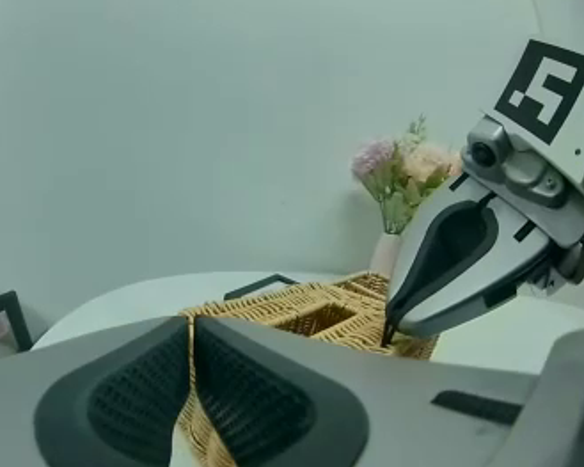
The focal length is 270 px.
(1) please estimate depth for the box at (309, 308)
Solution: 10.3 inches
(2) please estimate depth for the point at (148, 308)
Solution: 13.9 inches
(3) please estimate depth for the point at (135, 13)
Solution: 18.8 inches
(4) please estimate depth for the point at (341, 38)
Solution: 22.2 inches
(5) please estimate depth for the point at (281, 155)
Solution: 23.9 inches
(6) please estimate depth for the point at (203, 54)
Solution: 20.9 inches
